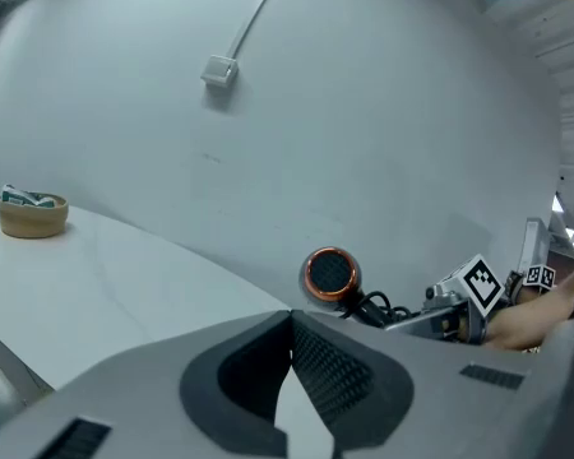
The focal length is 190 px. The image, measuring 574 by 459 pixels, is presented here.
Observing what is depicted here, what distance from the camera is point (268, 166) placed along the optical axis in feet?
1.853

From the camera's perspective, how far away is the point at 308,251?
0.631 m

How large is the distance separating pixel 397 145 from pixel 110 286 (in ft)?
2.907

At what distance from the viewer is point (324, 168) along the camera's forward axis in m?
0.573

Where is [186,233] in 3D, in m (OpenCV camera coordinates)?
(-0.336, 0.017, 0.603)

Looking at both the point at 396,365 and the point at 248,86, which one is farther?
the point at 248,86

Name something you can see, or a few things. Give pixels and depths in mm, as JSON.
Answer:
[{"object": "hair dryer", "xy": [329, 274], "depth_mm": 213}]

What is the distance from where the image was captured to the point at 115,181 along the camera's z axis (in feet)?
1.794

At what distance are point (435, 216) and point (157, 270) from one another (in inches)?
36.80

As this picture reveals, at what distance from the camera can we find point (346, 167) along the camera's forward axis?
57.4 centimetres

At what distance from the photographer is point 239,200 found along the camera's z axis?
58.5 centimetres

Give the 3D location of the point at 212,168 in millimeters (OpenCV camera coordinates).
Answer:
(-233, -188, 559)

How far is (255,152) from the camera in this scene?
1.815 ft

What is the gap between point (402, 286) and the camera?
684mm

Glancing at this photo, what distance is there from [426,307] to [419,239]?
1.577 feet

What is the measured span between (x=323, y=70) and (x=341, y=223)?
0.506 m

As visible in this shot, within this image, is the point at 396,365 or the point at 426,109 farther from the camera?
the point at 426,109

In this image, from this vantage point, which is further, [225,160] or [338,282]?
[225,160]
